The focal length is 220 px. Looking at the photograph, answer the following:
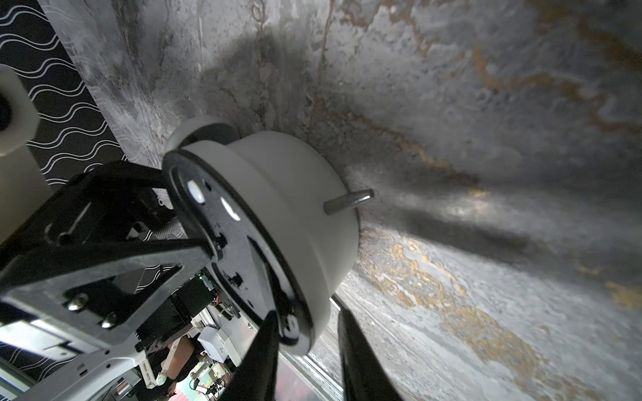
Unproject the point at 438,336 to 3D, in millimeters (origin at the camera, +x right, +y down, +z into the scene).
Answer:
(69, 71, 121)

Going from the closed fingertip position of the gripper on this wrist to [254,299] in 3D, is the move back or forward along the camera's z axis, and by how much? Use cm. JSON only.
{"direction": "forward", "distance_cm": 4.0}

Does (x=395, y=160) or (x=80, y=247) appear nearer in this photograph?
(x=395, y=160)

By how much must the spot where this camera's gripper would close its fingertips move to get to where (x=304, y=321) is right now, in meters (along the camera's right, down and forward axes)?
(-0.003, -0.004, -0.007)

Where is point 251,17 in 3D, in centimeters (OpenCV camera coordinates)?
(-2.8, -7.9, 10.6)

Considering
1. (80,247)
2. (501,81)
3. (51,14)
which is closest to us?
(501,81)

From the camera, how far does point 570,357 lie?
0.08 m

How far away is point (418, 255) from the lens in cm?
10.6

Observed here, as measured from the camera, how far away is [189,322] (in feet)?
1.41

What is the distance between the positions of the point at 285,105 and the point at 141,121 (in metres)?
0.28

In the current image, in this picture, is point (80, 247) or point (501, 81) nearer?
point (501, 81)

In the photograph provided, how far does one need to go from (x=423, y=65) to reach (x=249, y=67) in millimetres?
90

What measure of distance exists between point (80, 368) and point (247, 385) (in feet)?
1.50

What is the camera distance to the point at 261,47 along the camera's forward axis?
0.11 meters

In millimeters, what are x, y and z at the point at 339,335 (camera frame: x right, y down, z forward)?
(12, 56, 96)

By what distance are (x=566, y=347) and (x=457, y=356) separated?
4.9 centimetres

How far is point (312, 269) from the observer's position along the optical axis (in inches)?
3.43

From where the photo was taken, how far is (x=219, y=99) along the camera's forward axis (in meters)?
0.15

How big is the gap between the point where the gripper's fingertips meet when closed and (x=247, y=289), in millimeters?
56

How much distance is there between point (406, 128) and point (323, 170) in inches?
1.61

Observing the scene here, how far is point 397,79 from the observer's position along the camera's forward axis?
7.8 cm

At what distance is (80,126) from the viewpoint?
0.51 m

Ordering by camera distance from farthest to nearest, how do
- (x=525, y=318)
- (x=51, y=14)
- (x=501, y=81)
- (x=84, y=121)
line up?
1. (x=84, y=121)
2. (x=51, y=14)
3. (x=525, y=318)
4. (x=501, y=81)

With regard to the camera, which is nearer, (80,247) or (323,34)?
(323,34)

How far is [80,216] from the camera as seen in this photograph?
0.455 ft

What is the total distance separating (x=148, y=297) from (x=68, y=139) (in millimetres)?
605

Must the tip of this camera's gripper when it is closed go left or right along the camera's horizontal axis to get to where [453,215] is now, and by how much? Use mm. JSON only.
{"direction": "right", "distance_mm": 54}
